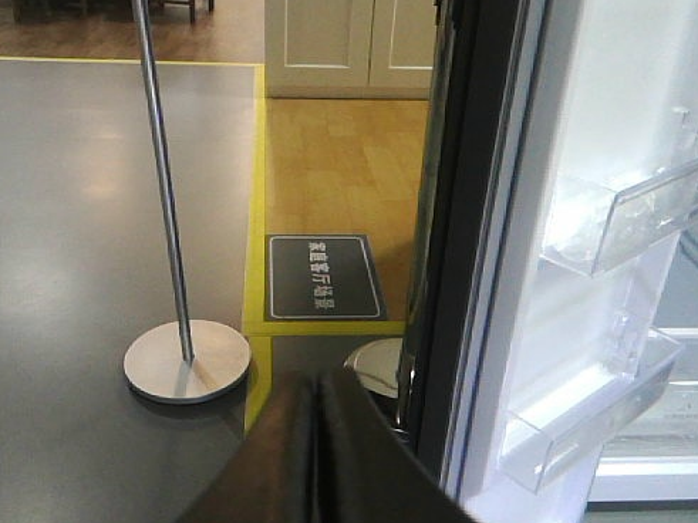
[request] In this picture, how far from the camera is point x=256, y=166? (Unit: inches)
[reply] Somewhere near 100 inches.
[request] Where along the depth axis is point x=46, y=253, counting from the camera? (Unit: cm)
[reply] Roughly 197 centimetres from the viewpoint.
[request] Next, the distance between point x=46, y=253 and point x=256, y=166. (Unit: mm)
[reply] They're about 840 millimetres apart.
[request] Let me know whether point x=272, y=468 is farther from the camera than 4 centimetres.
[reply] Yep
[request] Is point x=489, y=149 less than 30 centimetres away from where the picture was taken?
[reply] Nope
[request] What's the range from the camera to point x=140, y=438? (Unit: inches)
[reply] Depth: 54 inches.
